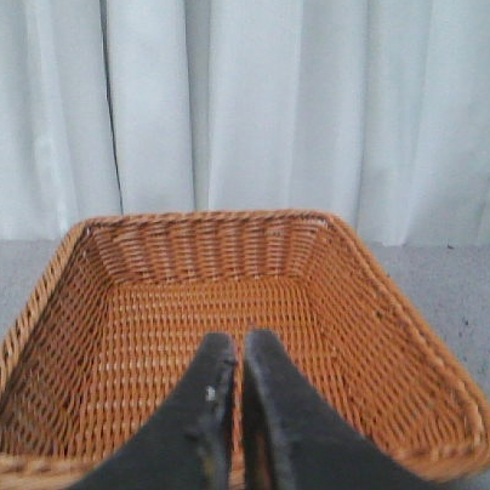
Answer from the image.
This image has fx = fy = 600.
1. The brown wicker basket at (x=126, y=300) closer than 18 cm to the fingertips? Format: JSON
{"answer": false}
